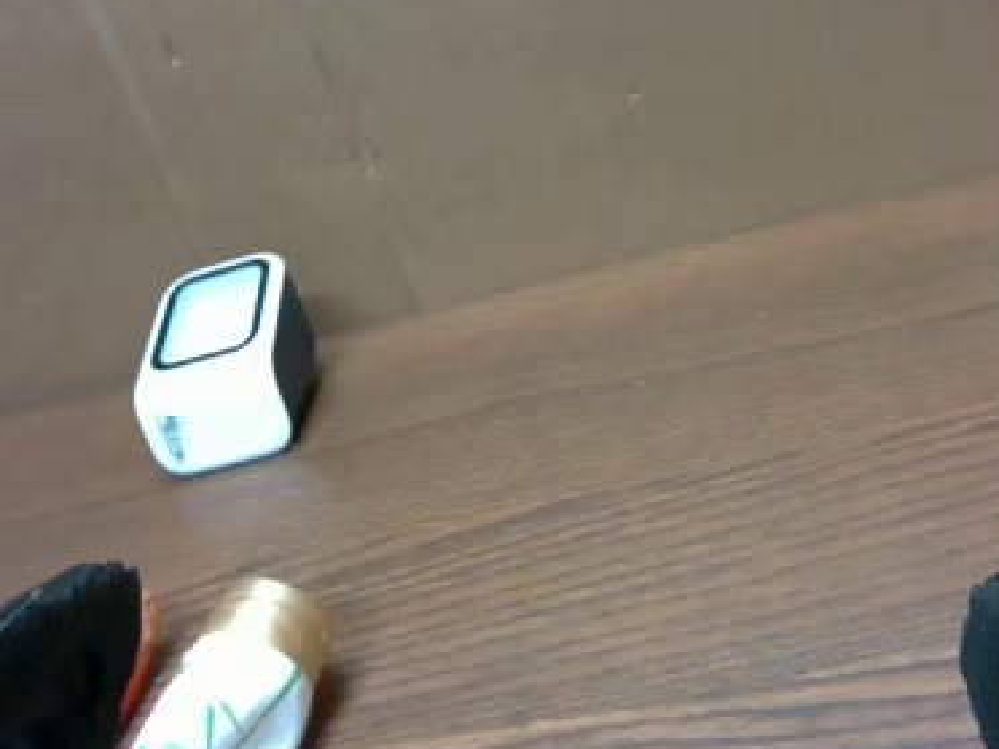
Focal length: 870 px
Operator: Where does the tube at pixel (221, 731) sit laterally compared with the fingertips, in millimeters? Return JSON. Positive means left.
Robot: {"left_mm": 109}
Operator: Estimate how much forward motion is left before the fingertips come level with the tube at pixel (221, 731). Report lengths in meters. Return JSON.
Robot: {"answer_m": 0.127}
